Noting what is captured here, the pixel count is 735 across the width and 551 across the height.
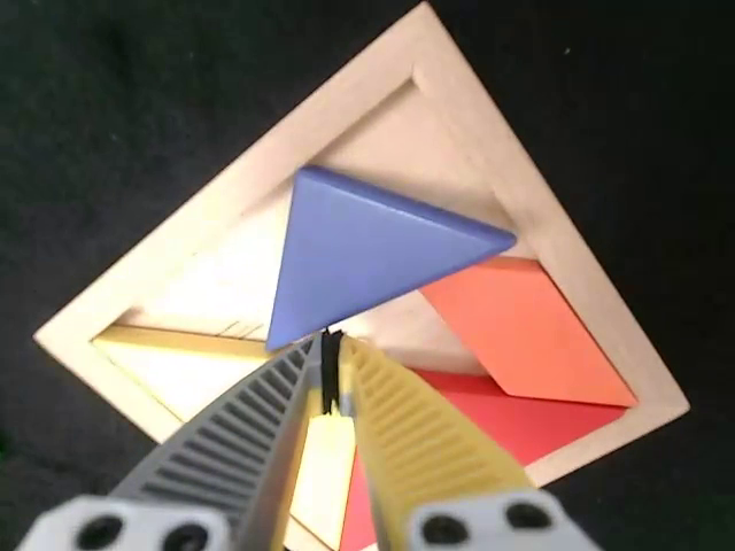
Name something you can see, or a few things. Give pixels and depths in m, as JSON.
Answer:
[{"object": "purple-blue triangle", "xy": [368, 254], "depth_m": 0.112}, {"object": "tray", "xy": [540, 218], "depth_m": 0.115}, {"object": "orange parallelogram", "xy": [521, 327], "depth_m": 0.126}]

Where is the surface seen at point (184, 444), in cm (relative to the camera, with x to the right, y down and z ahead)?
(-2.9, 3.0, 8.9)

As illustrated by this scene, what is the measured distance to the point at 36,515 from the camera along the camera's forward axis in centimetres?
16.6

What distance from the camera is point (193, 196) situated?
4.72 inches

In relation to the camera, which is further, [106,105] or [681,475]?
[681,475]

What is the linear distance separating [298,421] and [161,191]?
6.0cm

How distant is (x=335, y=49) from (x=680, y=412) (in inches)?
4.86

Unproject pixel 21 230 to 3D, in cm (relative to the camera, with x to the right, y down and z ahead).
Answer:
(-7.9, -0.9, 12.5)

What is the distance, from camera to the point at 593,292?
0.121m

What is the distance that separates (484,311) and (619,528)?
0.095m

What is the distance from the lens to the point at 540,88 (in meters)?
0.109

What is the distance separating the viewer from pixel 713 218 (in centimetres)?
11.9

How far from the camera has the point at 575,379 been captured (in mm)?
131

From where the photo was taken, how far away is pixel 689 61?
106mm

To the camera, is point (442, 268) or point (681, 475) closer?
point (442, 268)

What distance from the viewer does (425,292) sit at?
12.3 cm

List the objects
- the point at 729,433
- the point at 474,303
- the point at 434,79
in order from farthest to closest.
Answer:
the point at 729,433 > the point at 474,303 > the point at 434,79
